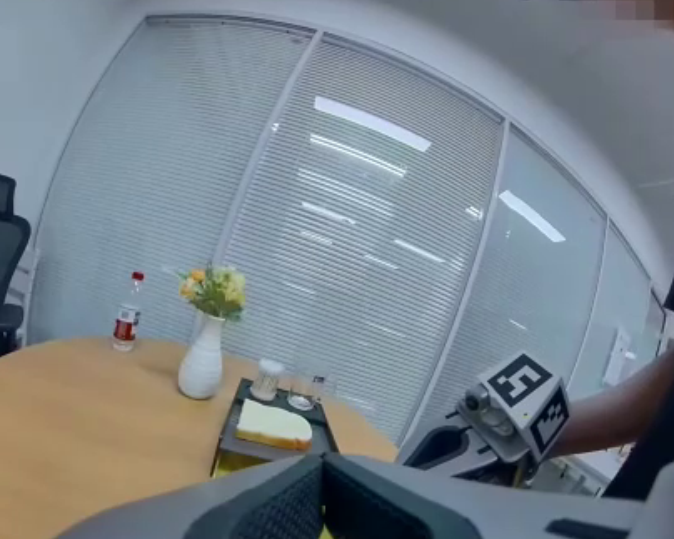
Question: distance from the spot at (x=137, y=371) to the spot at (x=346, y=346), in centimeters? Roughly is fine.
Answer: The distance from the spot at (x=137, y=371) to the spot at (x=346, y=346) is 80 cm.

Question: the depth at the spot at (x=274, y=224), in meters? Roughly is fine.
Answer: Seen from the camera, the spot at (x=274, y=224) lies at a depth of 1.06 m.

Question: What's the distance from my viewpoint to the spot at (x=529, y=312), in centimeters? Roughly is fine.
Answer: Looking through the camera, the spot at (x=529, y=312) is about 122 cm away.

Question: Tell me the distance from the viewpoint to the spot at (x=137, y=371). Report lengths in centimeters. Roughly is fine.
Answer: In this image, the depth of the spot at (x=137, y=371) is roughly 49 cm.

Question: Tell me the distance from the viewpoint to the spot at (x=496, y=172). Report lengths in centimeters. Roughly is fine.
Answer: Looking through the camera, the spot at (x=496, y=172) is about 124 cm away.

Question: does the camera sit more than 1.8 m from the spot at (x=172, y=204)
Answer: No

